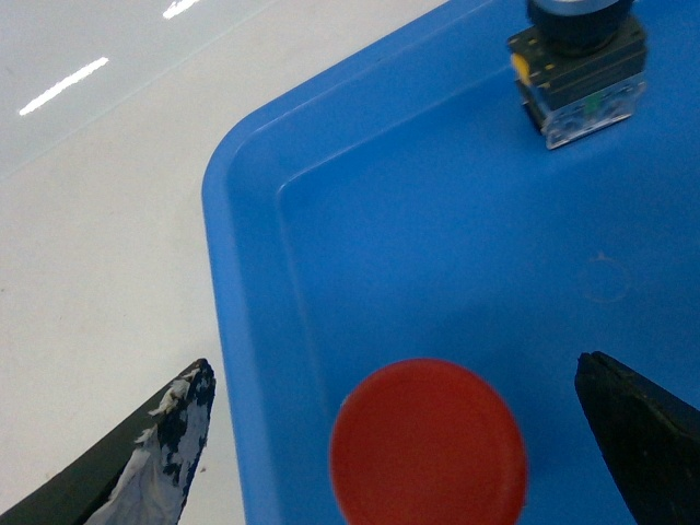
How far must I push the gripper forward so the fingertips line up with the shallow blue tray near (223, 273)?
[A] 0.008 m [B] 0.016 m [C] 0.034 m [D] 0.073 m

D

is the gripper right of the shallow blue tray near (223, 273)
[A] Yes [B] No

A

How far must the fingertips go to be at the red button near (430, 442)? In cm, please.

2.3 cm.

